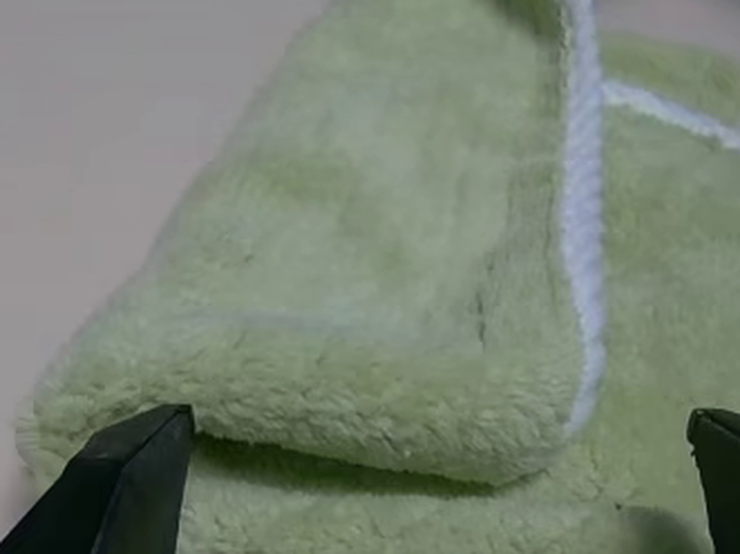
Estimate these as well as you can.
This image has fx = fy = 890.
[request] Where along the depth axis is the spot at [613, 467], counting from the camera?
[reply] It's 0.165 metres away.
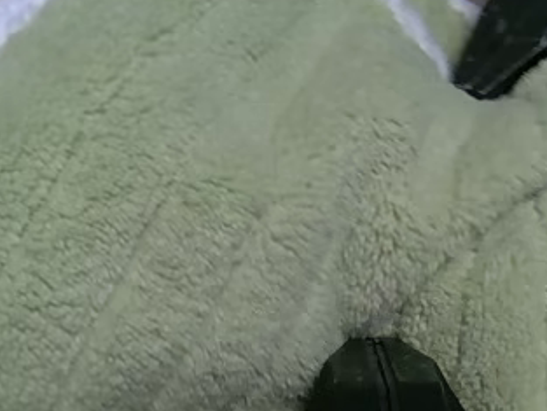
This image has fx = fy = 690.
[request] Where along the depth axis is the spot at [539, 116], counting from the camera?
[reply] It's 0.198 metres away.
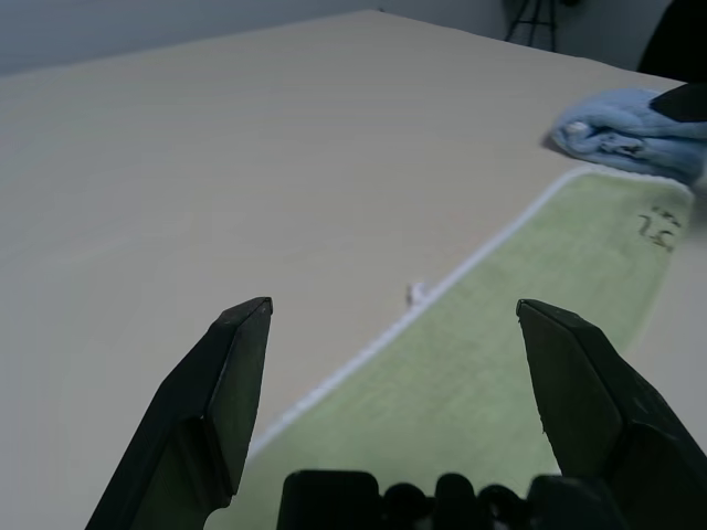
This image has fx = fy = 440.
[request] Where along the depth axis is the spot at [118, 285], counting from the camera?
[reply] It's 0.329 metres away.
